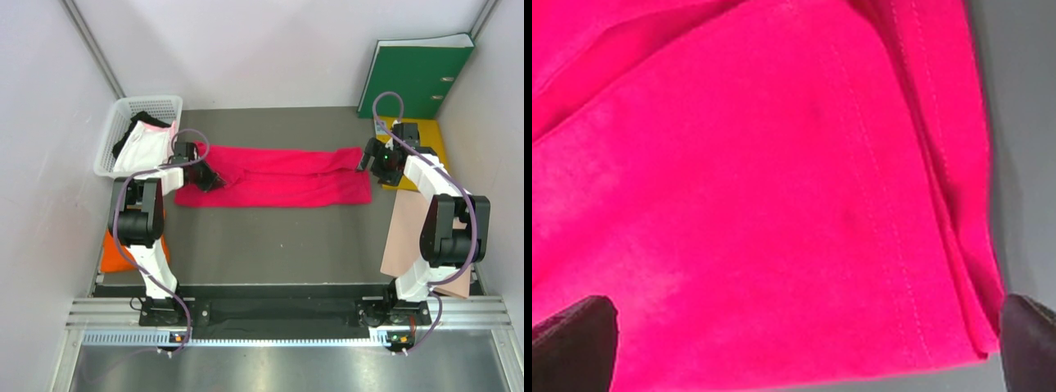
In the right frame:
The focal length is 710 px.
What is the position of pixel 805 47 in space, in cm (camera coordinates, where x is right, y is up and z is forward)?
(0.4, 4.4, 20.8)

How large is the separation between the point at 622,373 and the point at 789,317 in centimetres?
8.2

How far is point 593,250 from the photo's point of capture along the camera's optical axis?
26.7 cm

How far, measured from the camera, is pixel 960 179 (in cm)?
20.5

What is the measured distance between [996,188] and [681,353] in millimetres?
135

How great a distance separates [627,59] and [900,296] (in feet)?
0.383

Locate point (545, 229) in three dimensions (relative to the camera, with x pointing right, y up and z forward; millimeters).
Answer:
(-93, -13, 269)

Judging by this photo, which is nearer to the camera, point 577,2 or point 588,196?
point 577,2

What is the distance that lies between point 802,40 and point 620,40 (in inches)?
2.44

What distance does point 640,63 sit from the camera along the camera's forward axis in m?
0.231

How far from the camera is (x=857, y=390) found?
0.249 m

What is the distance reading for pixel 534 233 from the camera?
0.887 feet

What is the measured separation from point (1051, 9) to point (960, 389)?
0.411ft

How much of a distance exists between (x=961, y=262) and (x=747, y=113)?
81 mm

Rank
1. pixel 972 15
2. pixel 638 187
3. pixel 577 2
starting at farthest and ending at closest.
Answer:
pixel 638 187 → pixel 577 2 → pixel 972 15

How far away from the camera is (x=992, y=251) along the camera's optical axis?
0.682 feet

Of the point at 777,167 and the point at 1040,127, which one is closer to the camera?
the point at 1040,127

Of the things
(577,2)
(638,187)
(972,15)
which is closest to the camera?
(972,15)

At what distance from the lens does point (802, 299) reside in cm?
24.0

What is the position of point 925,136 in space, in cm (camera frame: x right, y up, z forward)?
(3.8, 1.7, 20.3)

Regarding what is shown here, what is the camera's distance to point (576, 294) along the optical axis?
0.912 feet

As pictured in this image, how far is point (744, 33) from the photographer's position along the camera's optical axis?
211 mm
